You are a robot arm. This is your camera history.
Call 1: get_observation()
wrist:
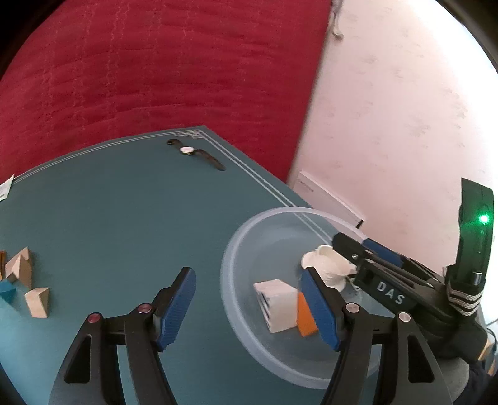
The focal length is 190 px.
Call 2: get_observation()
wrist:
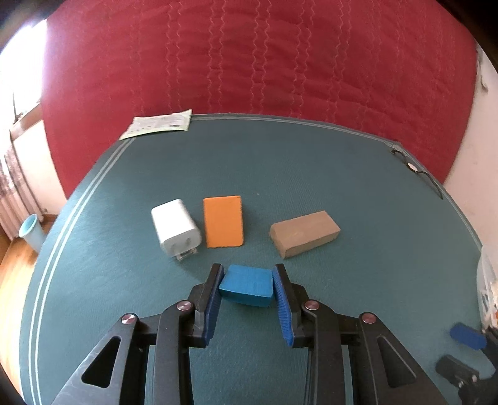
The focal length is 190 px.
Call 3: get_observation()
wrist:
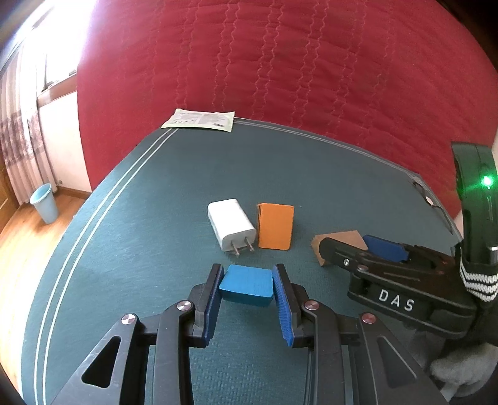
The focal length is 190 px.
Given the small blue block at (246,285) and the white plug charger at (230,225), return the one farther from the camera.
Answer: That would be the white plug charger.
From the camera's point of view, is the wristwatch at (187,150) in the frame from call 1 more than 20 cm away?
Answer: yes
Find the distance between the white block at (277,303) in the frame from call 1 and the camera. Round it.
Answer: Roughly 16 cm.
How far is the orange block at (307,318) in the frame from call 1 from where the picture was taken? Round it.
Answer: 16 cm from the camera.
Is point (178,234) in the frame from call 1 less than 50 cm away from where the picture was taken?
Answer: yes
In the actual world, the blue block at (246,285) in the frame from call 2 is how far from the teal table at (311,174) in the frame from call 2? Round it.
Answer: Roughly 19 cm.
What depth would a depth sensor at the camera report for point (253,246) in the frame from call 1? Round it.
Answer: 21 cm from the camera.
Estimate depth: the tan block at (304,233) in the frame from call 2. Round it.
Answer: That's 15 cm.
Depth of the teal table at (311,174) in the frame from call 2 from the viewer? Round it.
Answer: About 24 cm.
